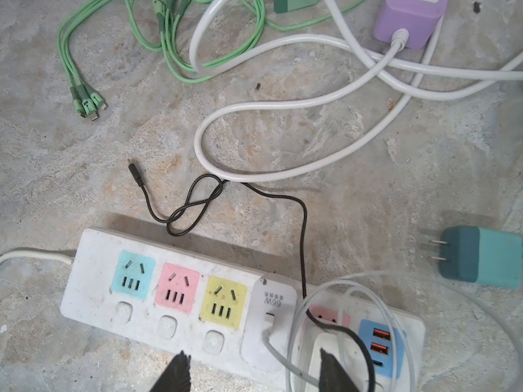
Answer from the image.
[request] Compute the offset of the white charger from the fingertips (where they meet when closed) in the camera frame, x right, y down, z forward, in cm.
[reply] (1.3, 0.9, 7.2)
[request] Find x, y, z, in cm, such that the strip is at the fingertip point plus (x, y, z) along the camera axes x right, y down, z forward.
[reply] (-13.3, 1.0, 14.3)
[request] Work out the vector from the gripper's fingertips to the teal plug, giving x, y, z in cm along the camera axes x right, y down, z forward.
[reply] (17.7, -2.3, 11.3)
